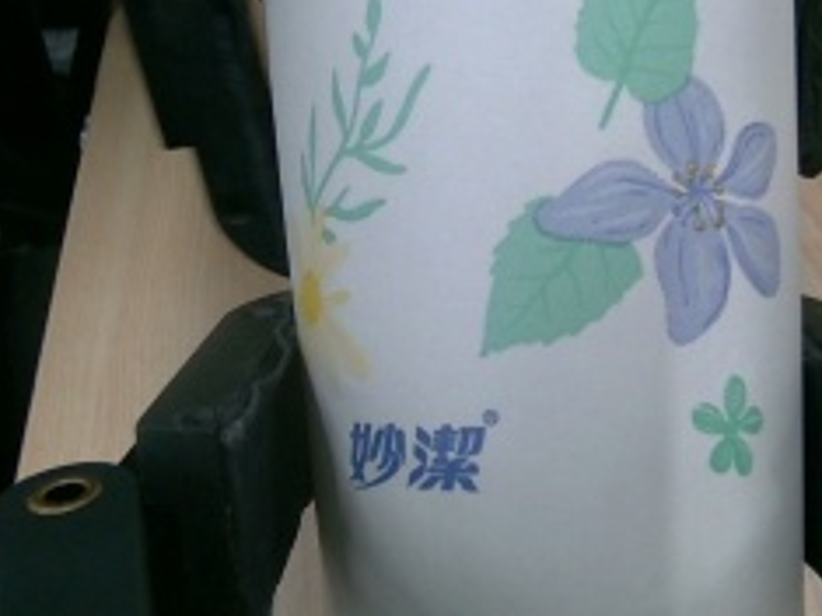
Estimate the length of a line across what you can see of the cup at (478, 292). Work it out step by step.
Actual size ~ 5.0 cm
Opposite edges: (295, 296), (795, 287)
Apparent size = sqrt((795 - 295)**2 + (296 - 287)**2) = 500 px
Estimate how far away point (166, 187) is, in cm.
27.2
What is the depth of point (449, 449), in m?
0.068
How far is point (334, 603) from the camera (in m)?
0.081
